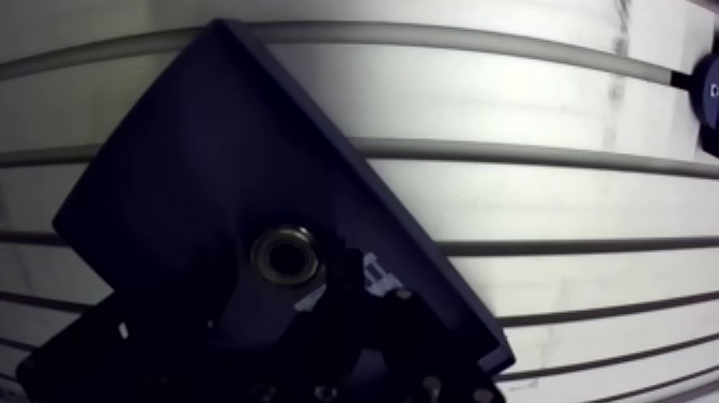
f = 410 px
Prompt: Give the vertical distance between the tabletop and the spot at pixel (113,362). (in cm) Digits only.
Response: 9.4

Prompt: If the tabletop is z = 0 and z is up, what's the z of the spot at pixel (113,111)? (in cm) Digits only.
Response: 0.0

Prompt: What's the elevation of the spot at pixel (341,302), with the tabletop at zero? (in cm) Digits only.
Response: 7.2

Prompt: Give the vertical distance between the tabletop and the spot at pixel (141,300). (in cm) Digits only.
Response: 7.2

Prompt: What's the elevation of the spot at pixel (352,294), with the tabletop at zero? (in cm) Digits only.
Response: 6.7

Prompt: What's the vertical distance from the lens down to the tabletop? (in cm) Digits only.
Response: 17.2

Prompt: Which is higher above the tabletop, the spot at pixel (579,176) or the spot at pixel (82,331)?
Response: spot at pixel (82,331)

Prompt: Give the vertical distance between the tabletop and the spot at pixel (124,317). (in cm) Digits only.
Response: 7.9

